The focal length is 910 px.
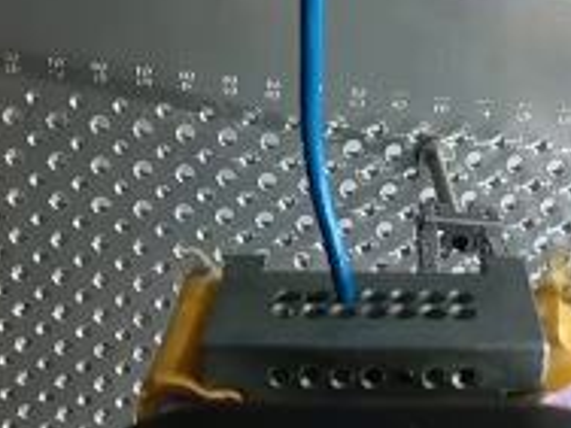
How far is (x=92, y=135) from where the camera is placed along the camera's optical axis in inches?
17.62

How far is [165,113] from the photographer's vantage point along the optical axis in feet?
1.452

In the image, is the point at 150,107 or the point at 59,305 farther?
the point at 59,305

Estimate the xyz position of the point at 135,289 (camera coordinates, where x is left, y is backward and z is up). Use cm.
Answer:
(7.6, -47.2, -3.9)

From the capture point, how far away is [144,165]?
1.484 feet

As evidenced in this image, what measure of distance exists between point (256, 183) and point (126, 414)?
0.150 metres

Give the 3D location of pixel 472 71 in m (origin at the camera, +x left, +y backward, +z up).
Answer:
(-0.087, -0.423, 0.066)

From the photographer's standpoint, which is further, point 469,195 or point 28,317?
point 28,317

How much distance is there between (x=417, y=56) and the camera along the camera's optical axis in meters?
0.423

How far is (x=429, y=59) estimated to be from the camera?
0.423m

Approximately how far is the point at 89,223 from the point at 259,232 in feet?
0.272

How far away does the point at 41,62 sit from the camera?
43.8 centimetres

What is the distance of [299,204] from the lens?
451 millimetres

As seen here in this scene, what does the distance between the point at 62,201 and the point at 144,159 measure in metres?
0.047

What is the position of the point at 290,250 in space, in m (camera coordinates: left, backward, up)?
(-0.002, -0.460, -0.018)

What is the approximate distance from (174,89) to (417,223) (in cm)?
13.0

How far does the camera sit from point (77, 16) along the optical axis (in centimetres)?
43.0

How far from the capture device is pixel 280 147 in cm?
44.2

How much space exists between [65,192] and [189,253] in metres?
0.066

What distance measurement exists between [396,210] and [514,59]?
9.1 centimetres
